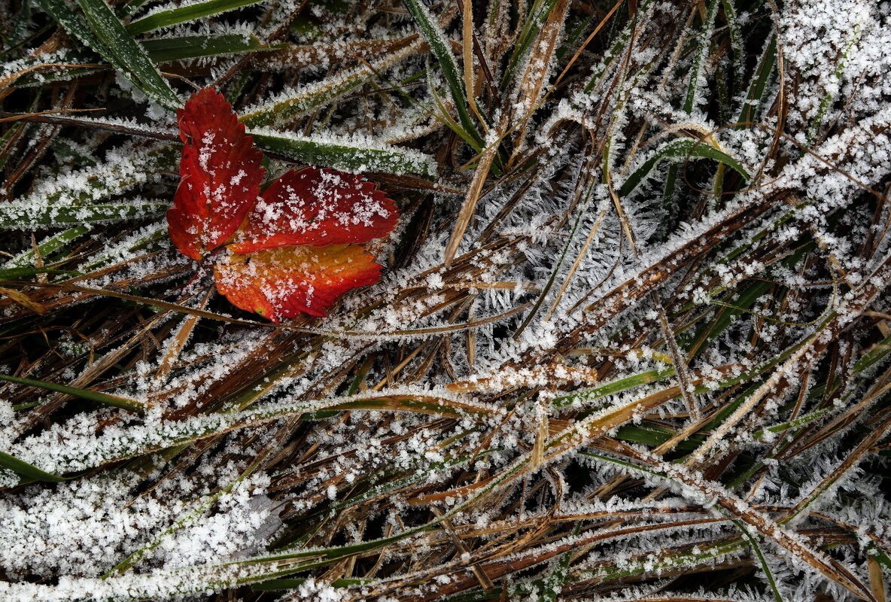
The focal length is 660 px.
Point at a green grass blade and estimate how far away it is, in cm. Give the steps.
Pixel: (348, 153)
Edges: (255, 141), (435, 168)
Span in the image = √((435 − 255)² + (168 − 141)²) = 182 px
True span ≈ 4.2 cm
Depth = focal length × true span / span in the image = 660 × 4.2 / 182 = 15.2 cm
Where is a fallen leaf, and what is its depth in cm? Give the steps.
Pixel: (213, 175)
Edges: (199, 259), (220, 93)
Span in the image = √((220 − 199)² + (259 − 93)²) = 167 px
True span ≈ 3.6 cm
Depth = focal length × true span / span in the image = 660 × 3.6 / 167 = 14.2 cm
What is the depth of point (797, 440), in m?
0.157
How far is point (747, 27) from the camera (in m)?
0.164
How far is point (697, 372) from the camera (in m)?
0.156
